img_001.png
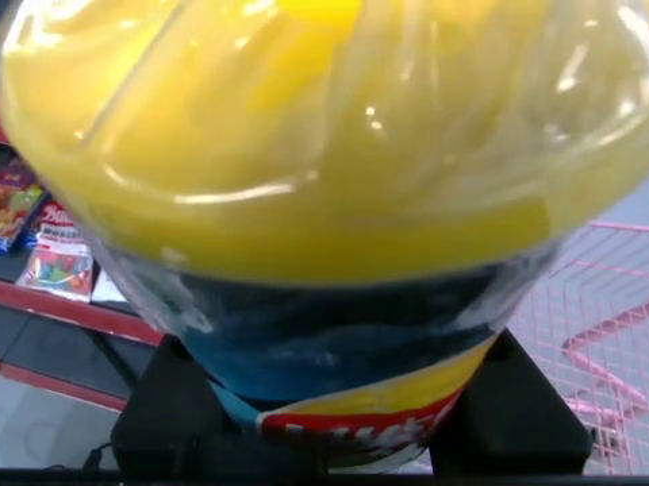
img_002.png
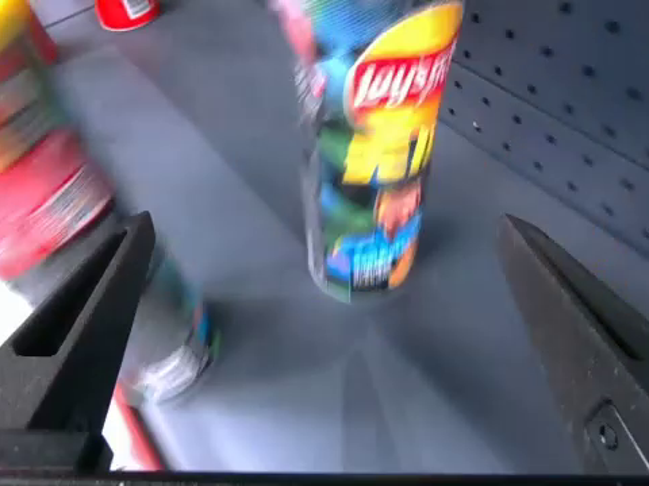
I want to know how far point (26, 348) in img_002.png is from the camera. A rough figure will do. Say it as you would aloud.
Seventy-eight millimetres
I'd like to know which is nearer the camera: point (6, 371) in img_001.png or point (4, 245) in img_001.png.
Point (4, 245) in img_001.png
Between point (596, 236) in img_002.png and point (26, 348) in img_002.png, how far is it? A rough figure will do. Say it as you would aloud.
Three hundred two millimetres
